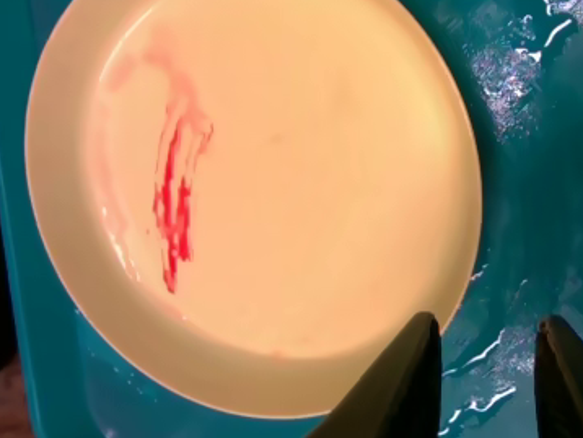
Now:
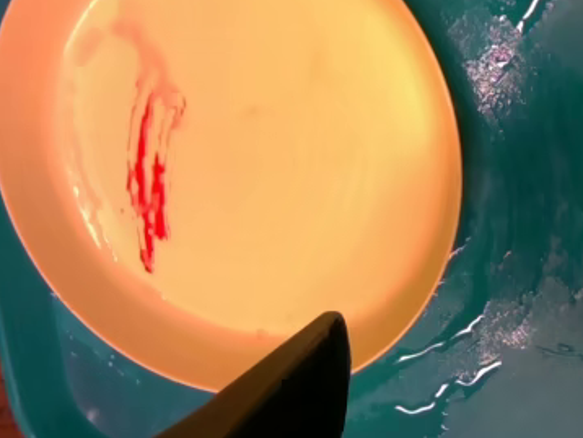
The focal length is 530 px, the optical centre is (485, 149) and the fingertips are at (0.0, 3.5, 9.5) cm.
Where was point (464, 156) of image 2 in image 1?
[484, 186]
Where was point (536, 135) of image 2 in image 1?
[554, 166]
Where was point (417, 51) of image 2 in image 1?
[439, 82]
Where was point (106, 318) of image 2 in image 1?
[128, 336]
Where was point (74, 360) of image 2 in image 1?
[94, 378]
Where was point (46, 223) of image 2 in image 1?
[75, 243]
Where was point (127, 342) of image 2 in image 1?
[148, 361]
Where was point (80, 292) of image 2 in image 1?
[104, 310]
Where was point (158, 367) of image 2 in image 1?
[177, 386]
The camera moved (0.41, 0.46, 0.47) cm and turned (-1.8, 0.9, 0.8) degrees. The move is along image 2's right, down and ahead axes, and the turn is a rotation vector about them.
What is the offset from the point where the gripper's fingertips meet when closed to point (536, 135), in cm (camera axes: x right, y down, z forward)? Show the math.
Same point in image 1: (554, 166)
Lens distortion: small
With the camera's turn undone = (554, 166) rotated by (1.8, -0.9, -0.8) degrees = (546, 148)
Parallax in y = 148 - 135 = 13 px
Pixels from centre = 148 - 149 = -1 px
Depth = (focal length * move down - pixels from centre * move ahead) / parallax = (530 * 0.46 - (-1) * 0.47) / 13 = (243.8 - (-0.47)) / 13 = 244.27 / 13 = 18.8 cm
Right of the camera = (x - centre x) * depth / focal length = (536 - 485) * 18.8 / 530 = 1.8 cm
Down from the camera = (y - centre y) * depth / focal length = (135 - 149) * 18.8 / 530 = -0.5 cm
From the fingertips = (right, down, depth) - fingertips = (1.8, -0.5, 18.8) - (0.0, 3.5, 9.5) = (1.8, -4.0, 9.3) cm
Would the fingertips close on that exact spot? no
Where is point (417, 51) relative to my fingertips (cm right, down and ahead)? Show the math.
Same point in image 1: (439, 82)
Lens distortion: small
With the camera's turn undone = (439, 82) rotated by (1.8, -0.9, -0.8) degrees = (429, 66)
Parallax in y = 66 - 51 = 15 px
Pixels from centre = 66 - 149 = -83 px
Depth = (focal length * move down - pixels from centre * move ahead) / parallax = (530 * 0.46 - (-83) * 0.47) / 15 = (243.8 - (-39.01)) / 15 = 282.81 / 15 = 18.9 cm
Right of the camera = (x - centre x) * depth / focal length = (417 - 485) * 18.9 / 530 = -2.4 cm
Down from the camera = (y - centre y) * depth / focal length = (51 - 149) * 18.9 / 530 = -3.5 cm
From the fingertips = (right, down, depth) - fingertips = (-2.4, -3.5, 18.9) - (0.0, 3.5, 9.5) = (-2.4, -7.0, 9.4) cm
Would the fingertips close on that exact spot? no
